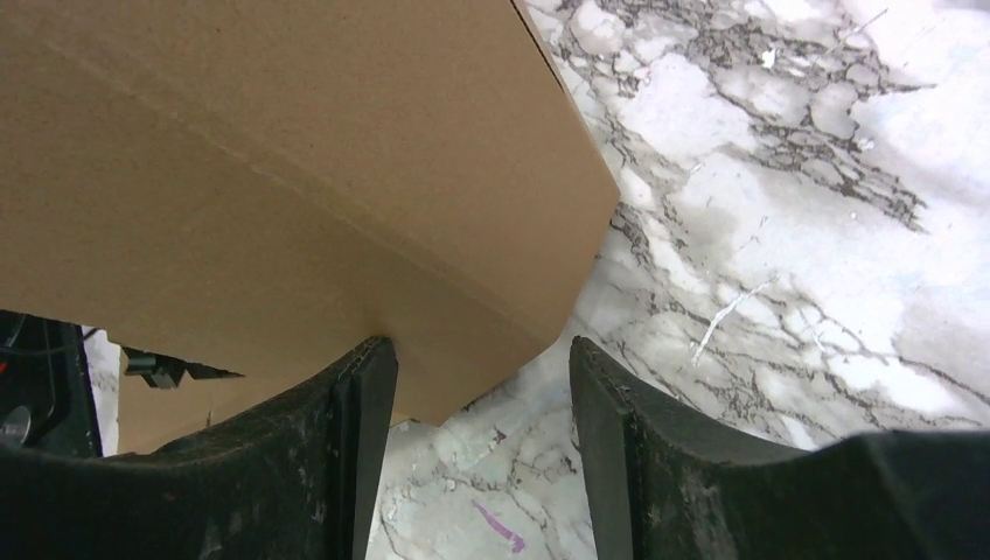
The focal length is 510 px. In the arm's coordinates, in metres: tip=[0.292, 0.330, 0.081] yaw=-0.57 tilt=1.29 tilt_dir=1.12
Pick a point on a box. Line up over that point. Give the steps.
Box: pixel (304, 174)
Going straight down, the gripper lands at: (546, 387)
Error right in the picture ≈ -0.005 m
Error up in the picture ≈ 0.015 m
Picture right, in the arm's axes = (cos(yaw), sin(yaw)) = (cos(-0.57), sin(-0.57)) = (0.842, -0.540)
Picture up, in the arm's axes = (-sin(yaw), cos(yaw)) = (0.540, 0.842)
Move = error right × picture right + error up × picture up = -0.005 × (0.842, -0.540) + 0.015 × (0.540, 0.842) = (0.004, 0.015) m
New position = tip + move = (0.292, 0.330) + (0.004, 0.015) = (0.296, 0.345) m
Length of the move = √(0.004² + 0.015²) = 0.016 m
Lined up before the move (within 0.02 m)? 0.016 < 0.02, so yes
